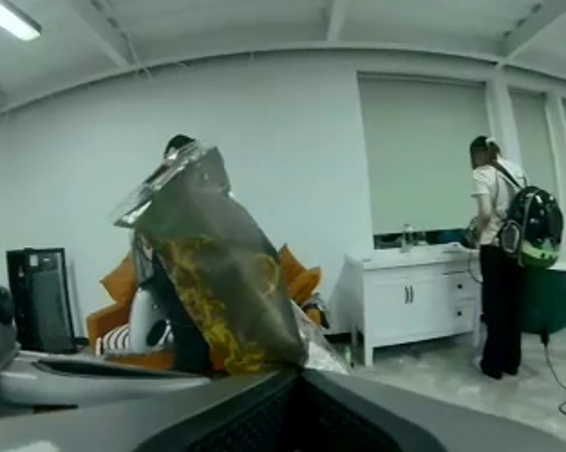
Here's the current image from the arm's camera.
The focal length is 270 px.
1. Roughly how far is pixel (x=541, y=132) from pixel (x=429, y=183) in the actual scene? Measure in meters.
1.772
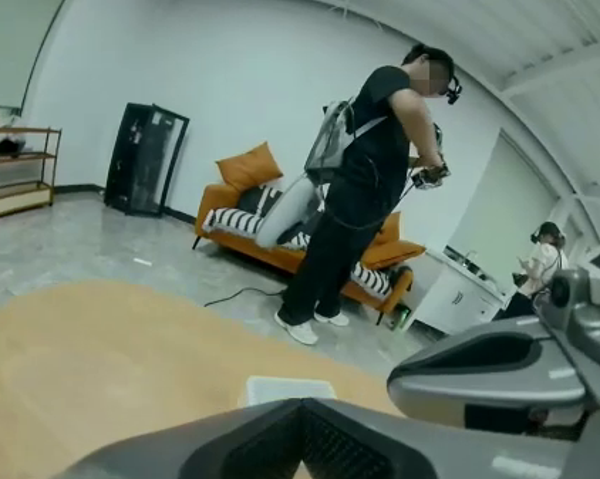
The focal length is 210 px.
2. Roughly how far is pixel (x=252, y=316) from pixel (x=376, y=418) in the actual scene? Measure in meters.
1.138
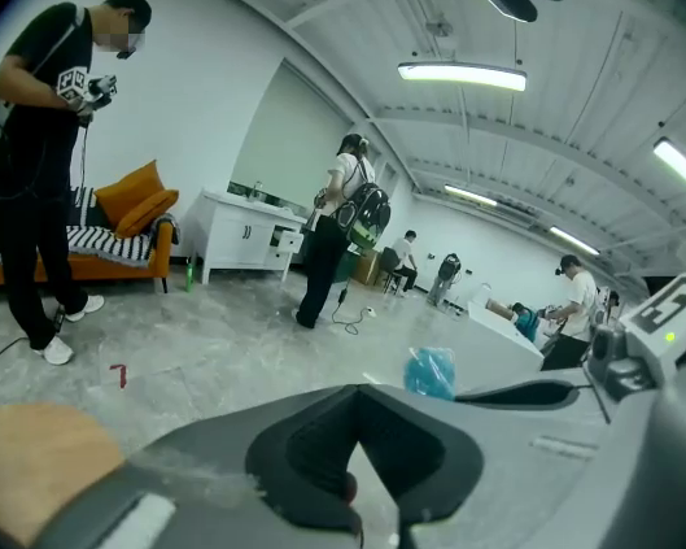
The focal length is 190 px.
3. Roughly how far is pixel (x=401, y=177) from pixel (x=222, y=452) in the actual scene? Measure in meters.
4.998
